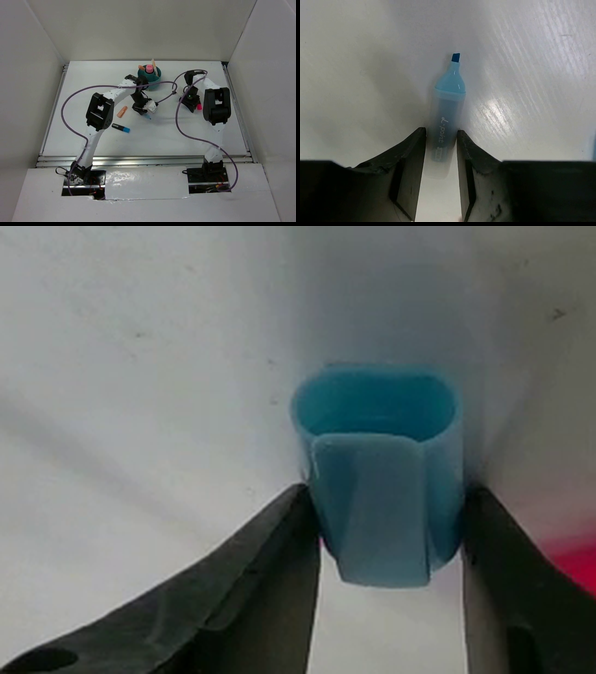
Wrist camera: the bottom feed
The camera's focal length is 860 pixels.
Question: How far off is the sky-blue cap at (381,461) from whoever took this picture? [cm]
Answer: About 11.8 cm from the camera.

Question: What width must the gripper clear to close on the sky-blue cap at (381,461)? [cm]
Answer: Something like 2.3 cm.

